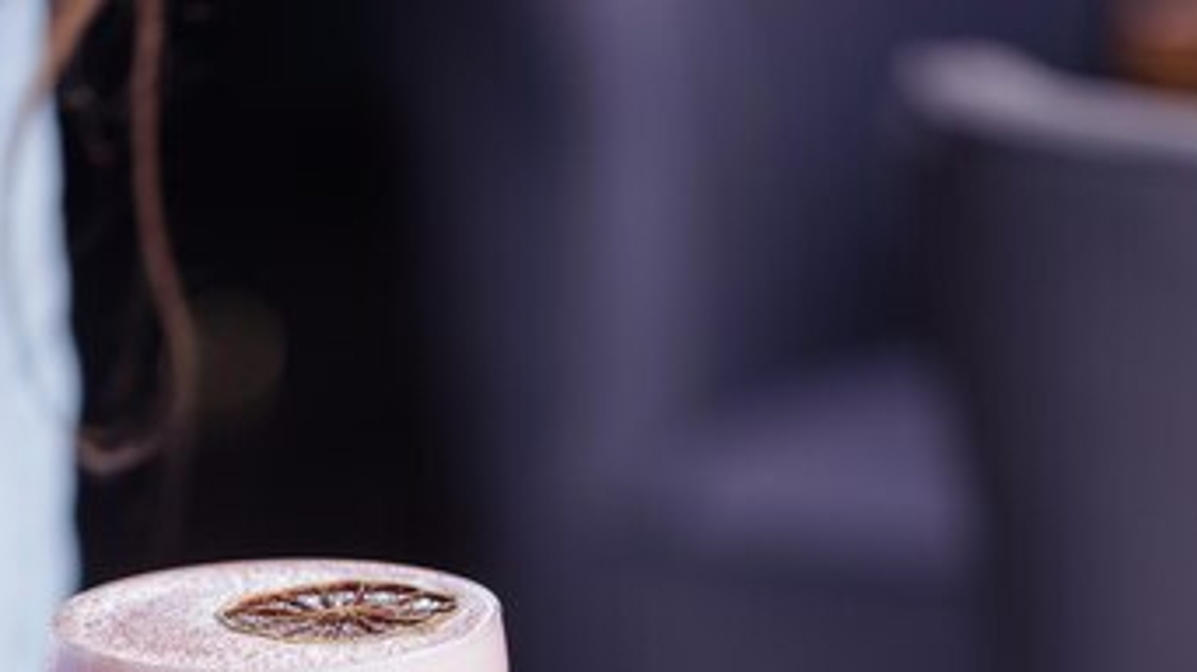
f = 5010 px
Please estimate the real-world length of the dried orange slice garnish, taking its longest visible dimension. Roughly is fine.
5cm
